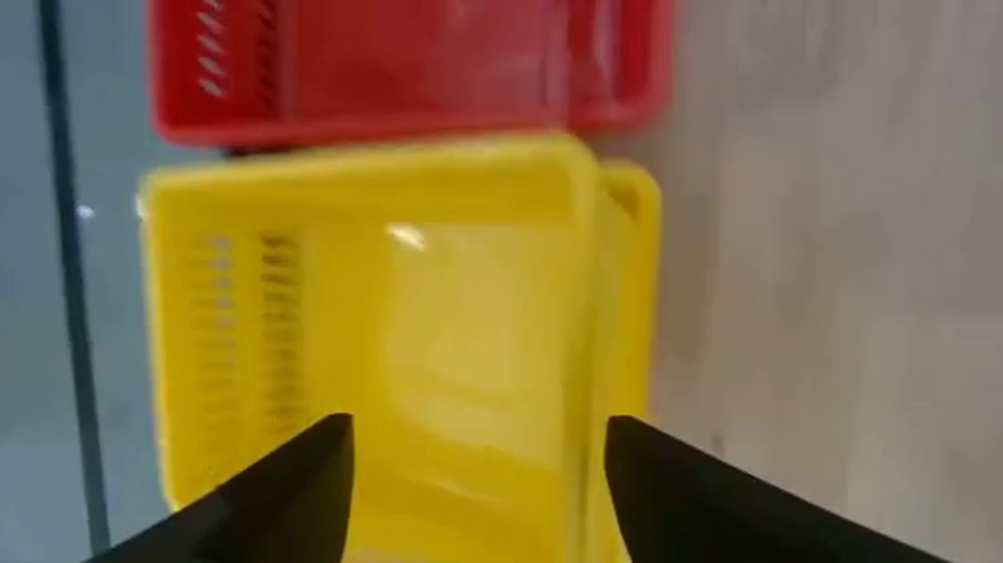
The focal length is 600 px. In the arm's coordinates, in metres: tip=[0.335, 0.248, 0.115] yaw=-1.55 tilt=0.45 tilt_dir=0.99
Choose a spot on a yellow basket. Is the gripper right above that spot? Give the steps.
Yellow basket: pixel (406, 286)
Where the gripper would land: (572, 366)
Offset right in the image ≈ -0.058 m
Offset up in the image ≈ 0.027 m
Image right, in the arm's axes = (cos(yaw), sin(yaw)) = (cos(-1.55), sin(-1.55)) = (0.021, -1.000)
Image up, in the arm's axes = (-sin(yaw), cos(yaw)) = (1.000, 0.021)
Move = offset right × image right + offset up × image up = -0.058 × (0.021, -1.000) + 0.027 × (1.000, 0.021) = (0.026, 0.059) m
Target = tip + move = (0.335, 0.248) + (0.026, 0.059) = (0.361, 0.307) m
Length of the move = √(0.026² + 0.059²) = 0.064 m
Lined up (within 0.02 m)? 0.064 ≥ 0.02, so no
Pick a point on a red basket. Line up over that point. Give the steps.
Red basket: pixel (282, 73)
Where the gripper would land: (572, 366)
Offset right in the image ≈ -0.106 m
Offset up in the image ≈ 0.107 m
Image right, in the arm's axes = (cos(yaw), sin(yaw)) = (cos(-1.55), sin(-1.55)) = (0.021, -1.000)
Image up, in the arm's axes = (-sin(yaw), cos(yaw)) = (1.000, 0.021)
Move = offset right × image right + offset up × image up = -0.106 × (0.021, -1.000) + 0.107 × (1.000, 0.021) = (0.105, 0.108) m
Target = tip + move = (0.335, 0.248) + (0.105, 0.108) = (0.440, 0.356) m
Length of the move = √(0.105² + 0.108²) = 0.151 m
Lined up already (within 0.02 m)? 0.151 ≥ 0.02, so no
